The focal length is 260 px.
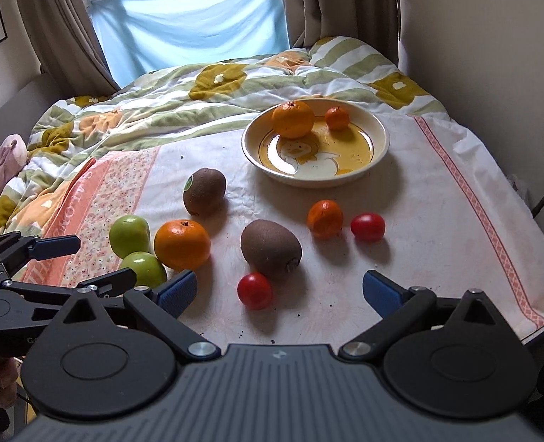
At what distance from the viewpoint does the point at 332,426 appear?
3.5 cm

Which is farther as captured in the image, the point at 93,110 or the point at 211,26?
the point at 211,26

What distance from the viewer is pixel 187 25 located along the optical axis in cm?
114.7

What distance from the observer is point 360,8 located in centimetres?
95.0

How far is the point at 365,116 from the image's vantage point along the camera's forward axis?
0.351 meters

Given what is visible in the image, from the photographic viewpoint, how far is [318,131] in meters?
0.374

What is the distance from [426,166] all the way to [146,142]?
0.833 meters

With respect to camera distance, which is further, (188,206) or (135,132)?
(135,132)

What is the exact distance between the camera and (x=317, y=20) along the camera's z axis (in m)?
0.948

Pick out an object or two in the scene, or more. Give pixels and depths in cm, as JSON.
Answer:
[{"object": "tabletop", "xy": [434, 205], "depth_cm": 27.0}, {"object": "yellow bowl", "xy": [377, 134], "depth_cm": 32.8}, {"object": "kiwi", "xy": [271, 247], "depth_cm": 23.0}, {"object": "cherry tomato", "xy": [255, 290], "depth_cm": 21.8}]

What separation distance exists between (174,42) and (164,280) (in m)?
1.550

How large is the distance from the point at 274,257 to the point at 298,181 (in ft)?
0.311

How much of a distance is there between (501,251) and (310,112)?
1.018 ft

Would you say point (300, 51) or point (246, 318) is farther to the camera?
point (300, 51)

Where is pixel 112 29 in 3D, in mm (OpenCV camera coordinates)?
(-984, -1147, 1060)

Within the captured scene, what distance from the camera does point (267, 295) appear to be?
0.718 ft

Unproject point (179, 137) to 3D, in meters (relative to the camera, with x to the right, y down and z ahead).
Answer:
(-0.301, -0.268, 0.787)

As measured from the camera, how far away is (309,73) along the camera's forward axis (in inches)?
32.61
